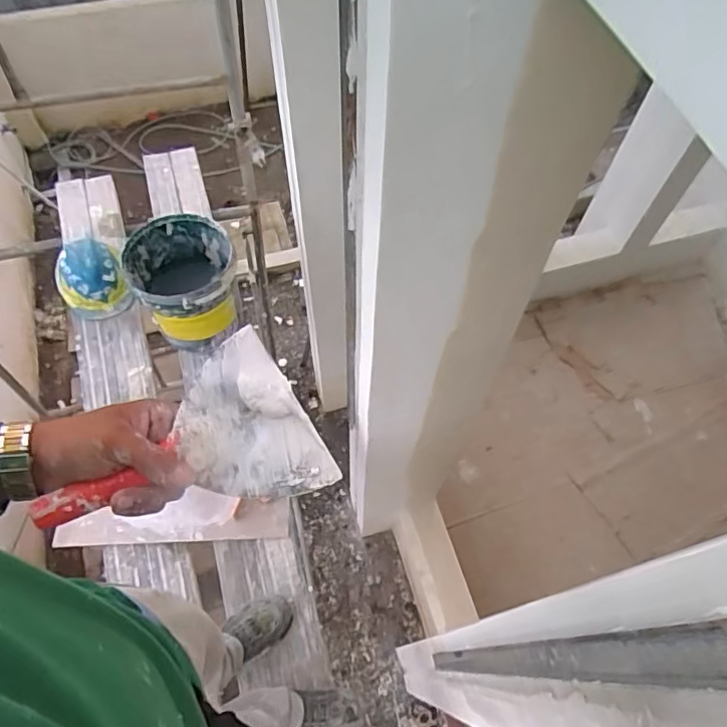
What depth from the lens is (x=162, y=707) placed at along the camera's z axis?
13.72 inches

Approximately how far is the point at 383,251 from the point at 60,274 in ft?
3.879

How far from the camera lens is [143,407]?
1.432 feet

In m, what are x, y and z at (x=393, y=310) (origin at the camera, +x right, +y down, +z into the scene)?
(0.065, -0.115, 1.224)

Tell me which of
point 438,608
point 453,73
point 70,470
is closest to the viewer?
point 70,470

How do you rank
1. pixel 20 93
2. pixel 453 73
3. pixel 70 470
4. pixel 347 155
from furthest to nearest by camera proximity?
pixel 20 93, pixel 347 155, pixel 453 73, pixel 70 470

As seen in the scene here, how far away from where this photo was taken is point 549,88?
0.798 meters

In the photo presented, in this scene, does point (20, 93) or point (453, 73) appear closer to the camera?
point (453, 73)

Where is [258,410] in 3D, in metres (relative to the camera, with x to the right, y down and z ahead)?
(-0.082, 0.036, 0.436)

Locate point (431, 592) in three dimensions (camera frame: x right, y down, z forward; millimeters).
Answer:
(319, 1078, 2636)

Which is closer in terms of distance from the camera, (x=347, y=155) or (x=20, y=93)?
(x=347, y=155)

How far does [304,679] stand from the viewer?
52.51 inches

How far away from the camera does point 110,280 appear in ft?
5.998

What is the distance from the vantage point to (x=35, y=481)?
0.409 metres

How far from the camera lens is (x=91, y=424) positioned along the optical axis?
408 millimetres

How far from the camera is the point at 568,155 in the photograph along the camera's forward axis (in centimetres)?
93.4

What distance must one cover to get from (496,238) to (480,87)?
36.8 cm

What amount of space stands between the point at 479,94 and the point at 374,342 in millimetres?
684

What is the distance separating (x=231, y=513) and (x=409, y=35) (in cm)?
123.2

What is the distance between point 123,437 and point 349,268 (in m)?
0.776

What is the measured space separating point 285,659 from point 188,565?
1.116 ft

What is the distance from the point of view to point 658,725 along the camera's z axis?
426 millimetres

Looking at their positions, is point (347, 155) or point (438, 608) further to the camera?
point (438, 608)
